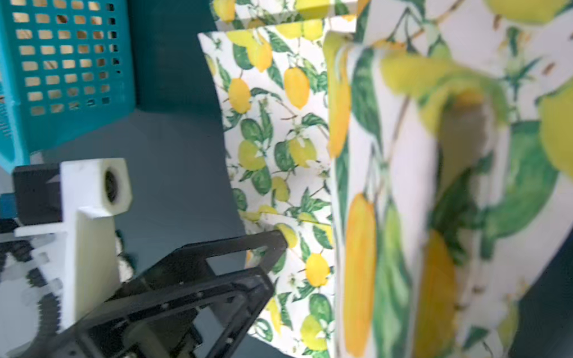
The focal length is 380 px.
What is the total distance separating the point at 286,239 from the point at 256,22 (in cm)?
14.0

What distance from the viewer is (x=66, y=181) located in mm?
231

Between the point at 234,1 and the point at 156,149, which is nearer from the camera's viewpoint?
the point at 234,1

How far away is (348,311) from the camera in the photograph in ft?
0.207

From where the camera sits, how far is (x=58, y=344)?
7.87 inches

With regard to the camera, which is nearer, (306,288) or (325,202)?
(325,202)

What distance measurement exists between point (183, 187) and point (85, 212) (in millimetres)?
159

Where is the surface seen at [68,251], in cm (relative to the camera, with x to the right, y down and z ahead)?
(-11.2, 3.6, 22.9)

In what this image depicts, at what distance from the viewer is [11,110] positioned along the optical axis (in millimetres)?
315

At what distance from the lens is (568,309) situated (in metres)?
0.159

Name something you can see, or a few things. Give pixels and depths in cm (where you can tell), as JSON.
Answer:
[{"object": "cloth", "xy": [477, 180]}, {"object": "teal basket", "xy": [3, 28], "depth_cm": 29.4}]

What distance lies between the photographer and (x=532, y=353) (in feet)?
0.578

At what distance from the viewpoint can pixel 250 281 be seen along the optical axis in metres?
0.199

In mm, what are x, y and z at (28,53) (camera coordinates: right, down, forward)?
(-182, -86, 320)

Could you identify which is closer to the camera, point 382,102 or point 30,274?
point 382,102

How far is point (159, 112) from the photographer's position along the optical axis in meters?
0.390

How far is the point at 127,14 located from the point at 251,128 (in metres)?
0.188

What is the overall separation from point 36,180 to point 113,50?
0.182 metres
